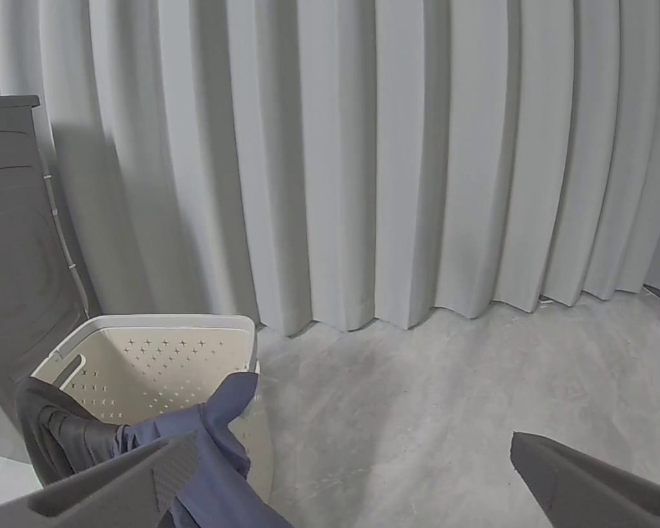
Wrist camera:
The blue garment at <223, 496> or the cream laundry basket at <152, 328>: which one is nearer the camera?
The blue garment.
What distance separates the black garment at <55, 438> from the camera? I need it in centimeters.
37.7 centimeters.
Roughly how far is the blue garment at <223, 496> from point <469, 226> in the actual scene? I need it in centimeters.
94.8 centimeters.
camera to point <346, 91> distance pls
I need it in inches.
32.0 inches.
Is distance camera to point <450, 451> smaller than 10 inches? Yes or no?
No.
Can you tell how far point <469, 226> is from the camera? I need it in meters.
1.001 meters.
